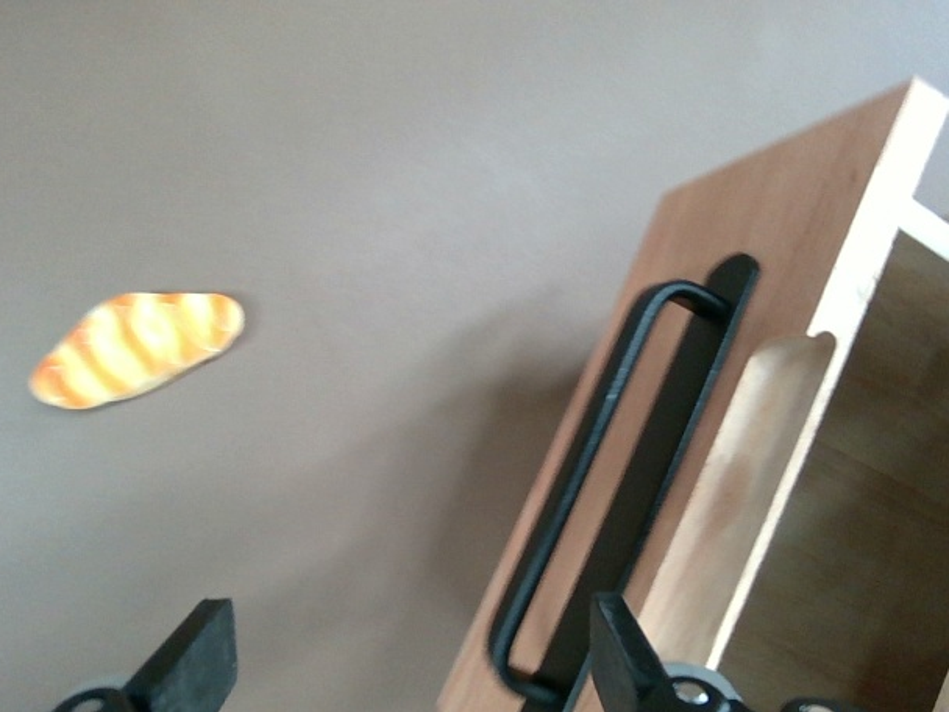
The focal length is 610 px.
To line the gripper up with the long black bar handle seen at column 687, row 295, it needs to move 100 mm right.
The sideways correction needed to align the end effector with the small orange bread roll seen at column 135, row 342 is 191 mm left.
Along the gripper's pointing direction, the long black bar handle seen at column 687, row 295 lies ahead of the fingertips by 76 mm.
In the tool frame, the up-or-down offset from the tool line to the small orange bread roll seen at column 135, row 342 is 41 mm up.
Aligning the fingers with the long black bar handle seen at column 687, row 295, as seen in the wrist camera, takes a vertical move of 74 mm up.
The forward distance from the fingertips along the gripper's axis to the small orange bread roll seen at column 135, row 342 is 235 mm.
